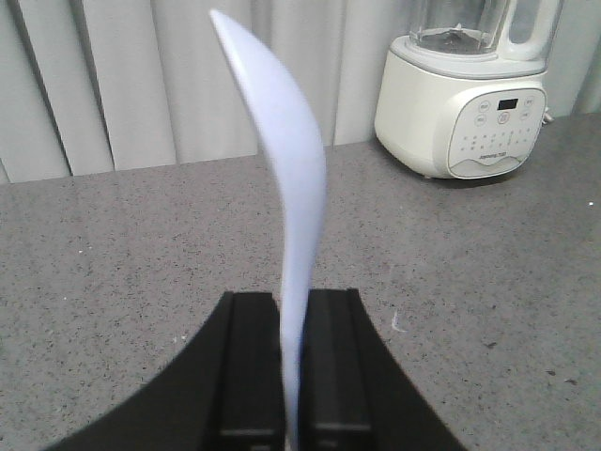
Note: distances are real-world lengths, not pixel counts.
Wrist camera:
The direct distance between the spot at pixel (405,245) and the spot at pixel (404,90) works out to 9in.
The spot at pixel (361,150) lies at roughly 31in from the camera.
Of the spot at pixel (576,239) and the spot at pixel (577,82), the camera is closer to the spot at pixel (576,239).
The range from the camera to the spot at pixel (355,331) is 4in.
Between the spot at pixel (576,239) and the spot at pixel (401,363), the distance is 13in.
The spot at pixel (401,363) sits 17in from the camera.
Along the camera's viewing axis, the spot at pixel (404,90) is 26in out.
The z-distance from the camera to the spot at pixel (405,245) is 23in.
